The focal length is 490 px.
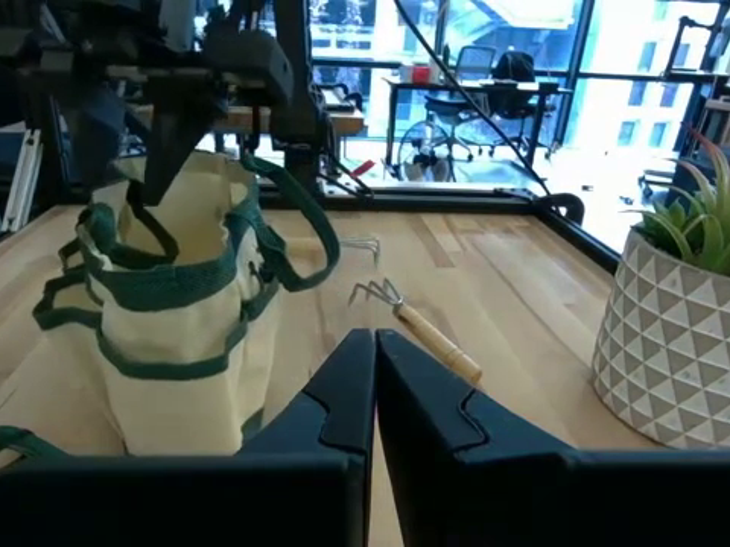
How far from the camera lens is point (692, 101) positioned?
3.835 meters

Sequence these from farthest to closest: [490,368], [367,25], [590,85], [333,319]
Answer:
[590,85], [367,25], [333,319], [490,368]

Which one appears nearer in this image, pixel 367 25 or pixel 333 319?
pixel 333 319

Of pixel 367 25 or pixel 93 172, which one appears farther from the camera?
pixel 367 25

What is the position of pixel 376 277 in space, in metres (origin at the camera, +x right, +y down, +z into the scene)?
(0.011, 0.004, 0.545)

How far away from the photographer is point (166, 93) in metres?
0.281

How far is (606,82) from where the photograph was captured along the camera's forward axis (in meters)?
4.284

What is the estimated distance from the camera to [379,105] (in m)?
4.194

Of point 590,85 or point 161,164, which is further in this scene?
point 590,85

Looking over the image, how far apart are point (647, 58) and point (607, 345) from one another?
4.645 meters

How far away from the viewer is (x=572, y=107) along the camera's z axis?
447.8cm

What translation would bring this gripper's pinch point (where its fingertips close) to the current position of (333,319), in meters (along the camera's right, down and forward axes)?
(-0.033, 0.025, 0.348)

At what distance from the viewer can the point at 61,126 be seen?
66.3 centimetres

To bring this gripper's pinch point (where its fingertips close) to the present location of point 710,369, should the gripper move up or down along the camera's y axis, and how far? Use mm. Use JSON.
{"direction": "down", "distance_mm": 40}

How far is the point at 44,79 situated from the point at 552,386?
407 millimetres

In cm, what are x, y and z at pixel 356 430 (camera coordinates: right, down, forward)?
(-0.1, 2.0, 6.4)

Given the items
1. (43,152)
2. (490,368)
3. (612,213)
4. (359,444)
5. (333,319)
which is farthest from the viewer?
(612,213)

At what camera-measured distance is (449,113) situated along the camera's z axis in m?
4.452

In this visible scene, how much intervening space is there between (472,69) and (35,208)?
4.330 metres

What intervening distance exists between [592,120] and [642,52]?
2.023 ft

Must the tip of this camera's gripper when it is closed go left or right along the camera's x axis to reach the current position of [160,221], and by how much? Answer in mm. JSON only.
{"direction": "left", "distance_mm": 124}

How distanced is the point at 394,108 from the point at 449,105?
0.555 metres

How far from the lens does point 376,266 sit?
572mm

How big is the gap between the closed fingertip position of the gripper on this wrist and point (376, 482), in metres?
0.212

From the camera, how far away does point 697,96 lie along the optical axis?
12.472ft

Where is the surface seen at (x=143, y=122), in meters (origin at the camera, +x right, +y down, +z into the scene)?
(-0.151, -0.103, 0.327)

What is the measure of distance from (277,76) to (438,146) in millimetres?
4297
